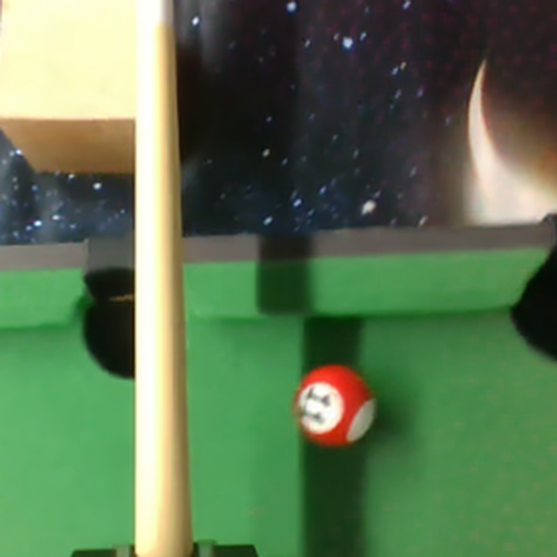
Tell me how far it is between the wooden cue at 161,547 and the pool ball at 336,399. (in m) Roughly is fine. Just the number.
0.12
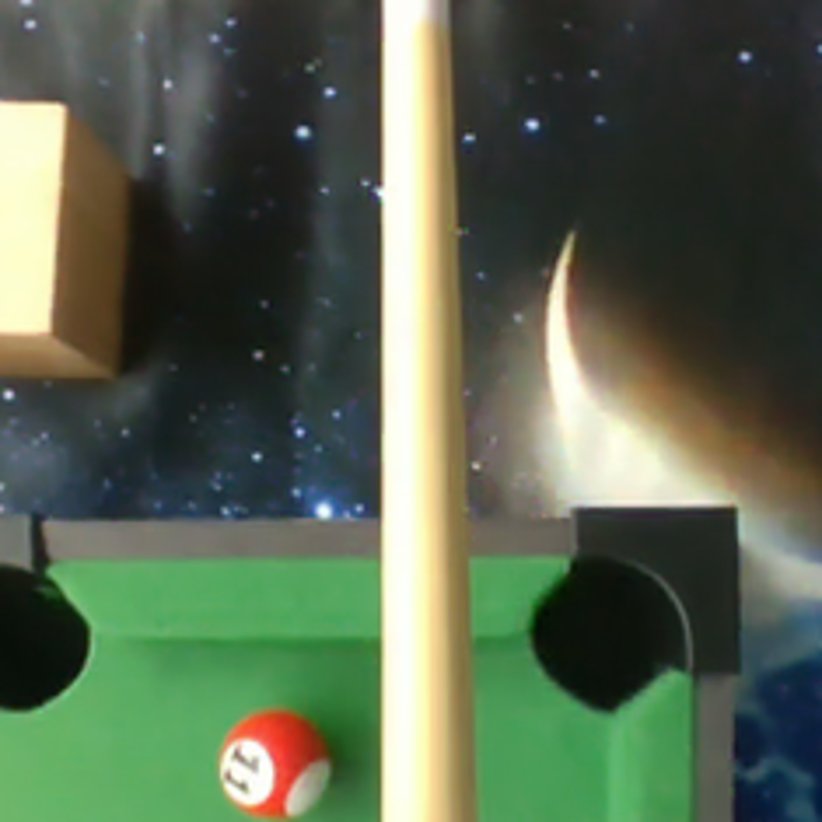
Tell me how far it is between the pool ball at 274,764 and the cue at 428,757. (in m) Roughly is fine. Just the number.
0.18
